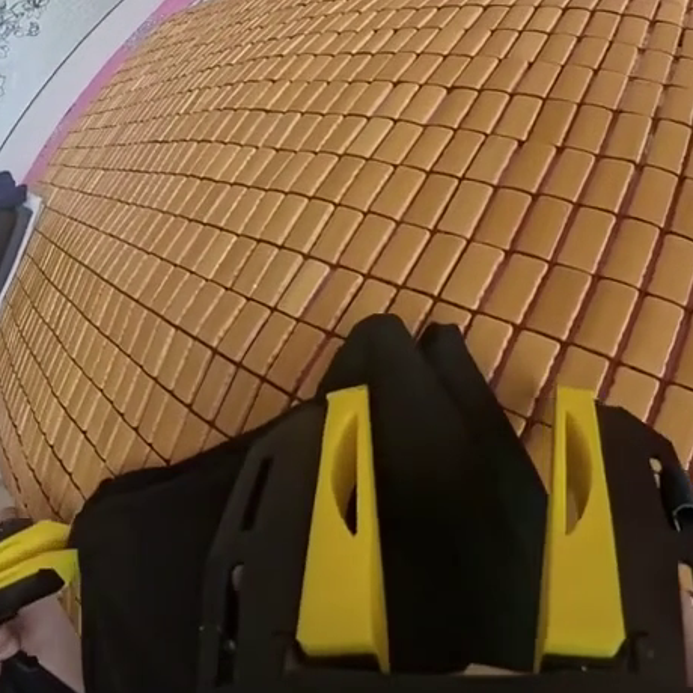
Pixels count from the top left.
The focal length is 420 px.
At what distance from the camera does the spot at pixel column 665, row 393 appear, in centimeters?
about 13.6 centimeters
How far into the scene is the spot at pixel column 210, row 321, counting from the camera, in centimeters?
about 27.8 centimeters
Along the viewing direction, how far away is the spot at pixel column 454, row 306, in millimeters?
about 202 millimeters
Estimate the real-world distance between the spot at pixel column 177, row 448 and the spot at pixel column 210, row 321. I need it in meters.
about 0.082 meters
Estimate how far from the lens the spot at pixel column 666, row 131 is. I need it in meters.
about 0.174 meters
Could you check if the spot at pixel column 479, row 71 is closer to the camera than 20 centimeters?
no
